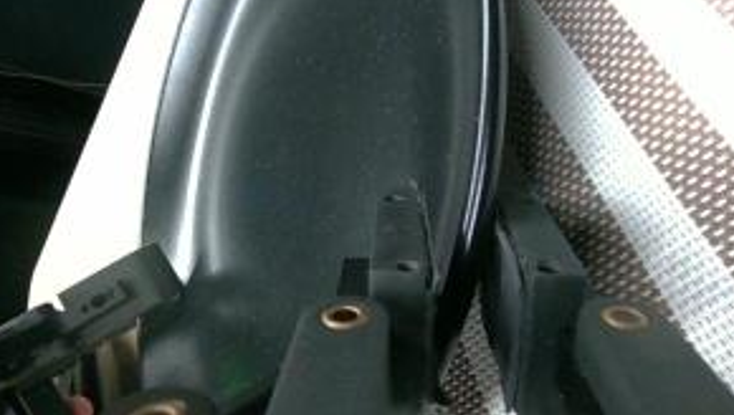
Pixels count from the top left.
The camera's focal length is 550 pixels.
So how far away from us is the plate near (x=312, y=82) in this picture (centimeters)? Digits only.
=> 19.0
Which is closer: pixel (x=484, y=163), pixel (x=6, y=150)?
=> pixel (x=484, y=163)
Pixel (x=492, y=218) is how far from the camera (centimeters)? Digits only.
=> 8.5
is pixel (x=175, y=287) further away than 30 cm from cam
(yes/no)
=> No.
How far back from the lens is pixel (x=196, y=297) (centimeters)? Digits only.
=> 22.4
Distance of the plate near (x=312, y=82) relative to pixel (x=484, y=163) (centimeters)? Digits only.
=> 11.9
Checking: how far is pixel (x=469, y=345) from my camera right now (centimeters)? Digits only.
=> 12.1
